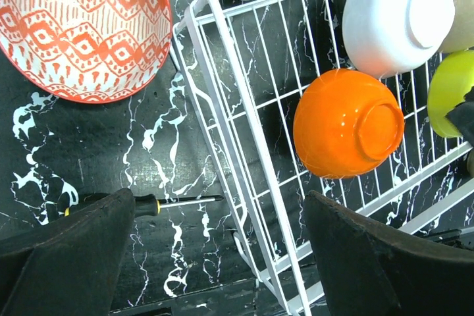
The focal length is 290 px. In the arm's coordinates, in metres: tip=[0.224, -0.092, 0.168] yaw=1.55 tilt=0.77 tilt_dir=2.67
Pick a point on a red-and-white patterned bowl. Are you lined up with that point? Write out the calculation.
Red-and-white patterned bowl: pixel (87, 46)
Where the gripper would land if lowered vertically: (161, 150)
Offset right in the picture ≈ -0.062 m
Offset up in the picture ≈ 0.095 m
Picture right, in the arm's axes = (cos(yaw), sin(yaw)) = (cos(1.55), sin(1.55)) = (0.021, 1.000)
Picture up, in the arm's axes = (-sin(yaw), cos(yaw)) = (-1.000, 0.021)
Move = offset right × picture right + offset up × picture up = -0.062 × (0.021, 1.000) + 0.095 × (-1.000, 0.021) = (-0.096, -0.060) m
Target = tip + move = (0.224, -0.092) + (-0.096, -0.060) = (0.128, -0.152) m
Distance to move = √((-0.096)² + (-0.060)²) = 0.113 m
Lined up (within 0.02 m)? 0.113 ≥ 0.02, so no
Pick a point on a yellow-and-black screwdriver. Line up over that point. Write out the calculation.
Yellow-and-black screwdriver: pixel (151, 205)
Where the gripper would land if lowered vertically: (161, 150)
Offset right in the picture ≈ -0.016 m
Offset up in the picture ≈ -0.052 m
Picture right, in the arm's axes = (cos(yaw), sin(yaw)) = (cos(1.55), sin(1.55)) = (0.021, 1.000)
Picture up, in the arm's axes = (-sin(yaw), cos(yaw)) = (-1.000, 0.021)
Move = offset right × picture right + offset up × picture up = -0.016 × (0.021, 1.000) + (-0.052) × (-1.000, 0.021) = (0.052, -0.017) m
Target = tip + move = (0.224, -0.092) + (0.052, -0.017) = (0.276, -0.109) m
Distance to move = √(0.052² + (-0.017)²) = 0.055 m
Lined up already (within 0.02 m)? 0.055 ≥ 0.02, so no
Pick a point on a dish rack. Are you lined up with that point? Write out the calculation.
Dish rack: pixel (216, 52)
Where the gripper would land if lowered vertically: (161, 150)
Offset right in the picture ≈ 0.059 m
Offset up in the picture ≈ 0.097 m
Picture right, in the arm's axes = (cos(yaw), sin(yaw)) = (cos(1.55), sin(1.55)) = (0.021, 1.000)
Picture up, in the arm's axes = (-sin(yaw), cos(yaw)) = (-1.000, 0.021)
Move = offset right × picture right + offset up × picture up = 0.059 × (0.021, 1.000) + 0.097 × (-1.000, 0.021) = (-0.096, 0.061) m
Target = tip + move = (0.224, -0.092) + (-0.096, 0.061) = (0.128, -0.031) m
Distance to move = √((-0.096)² + 0.061²) = 0.114 m
Lined up (within 0.02 m)? 0.114 ≥ 0.02, so no
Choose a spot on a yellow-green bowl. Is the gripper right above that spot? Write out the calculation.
Yellow-green bowl: pixel (471, 68)
Where the gripper would land if lowered vertically: (161, 150)
Offset right in the picture ≈ 0.337 m
Offset up in the picture ≈ 0.086 m
Picture right, in the arm's axes = (cos(yaw), sin(yaw)) = (cos(1.55), sin(1.55)) = (0.021, 1.000)
Picture up, in the arm's axes = (-sin(yaw), cos(yaw)) = (-1.000, 0.021)
Move = offset right × picture right + offset up × picture up = 0.337 × (0.021, 1.000) + 0.086 × (-1.000, 0.021) = (-0.079, 0.339) m
Target = tip + move = (0.224, -0.092) + (-0.079, 0.339) = (0.145, 0.247) m
Distance to move = √((-0.079)² + 0.339²) = 0.348 m
Lined up (within 0.02 m)? 0.348 ≥ 0.02, so no
